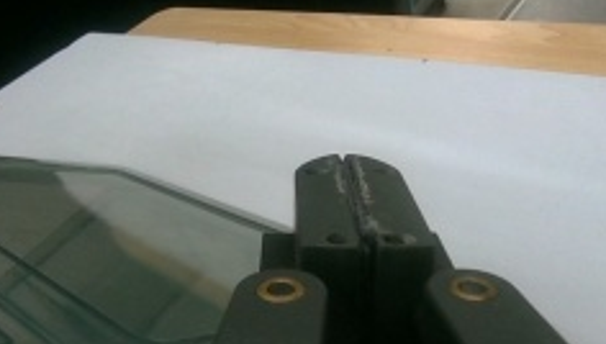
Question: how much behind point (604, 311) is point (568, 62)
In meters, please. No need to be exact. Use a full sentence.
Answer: Along the depth axis, point (568, 62) lies beyond point (604, 311) by 0.18 m.

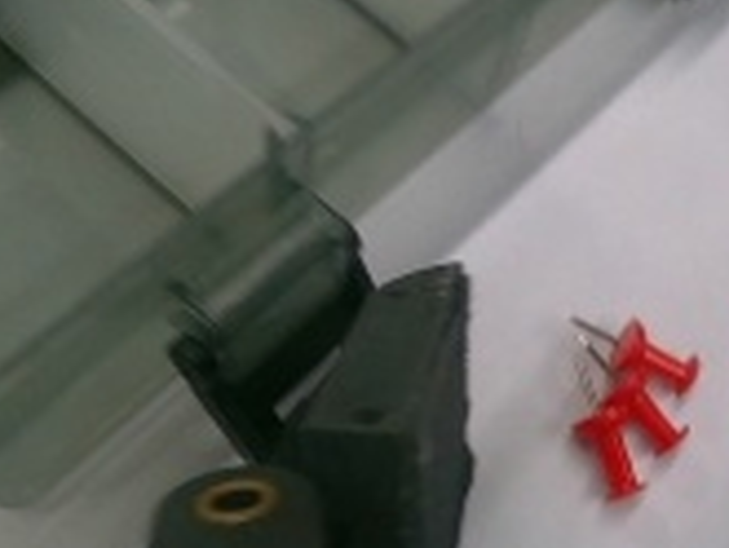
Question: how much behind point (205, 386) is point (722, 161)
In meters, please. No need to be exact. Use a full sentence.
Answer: Along the depth axis, point (722, 161) lies beyond point (205, 386) by 0.05 m.

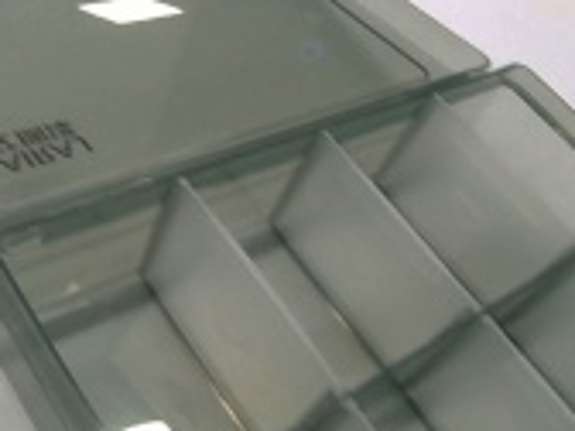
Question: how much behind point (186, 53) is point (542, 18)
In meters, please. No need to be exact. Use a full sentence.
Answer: Along the depth axis, point (542, 18) lies beyond point (186, 53) by 0.12 m.

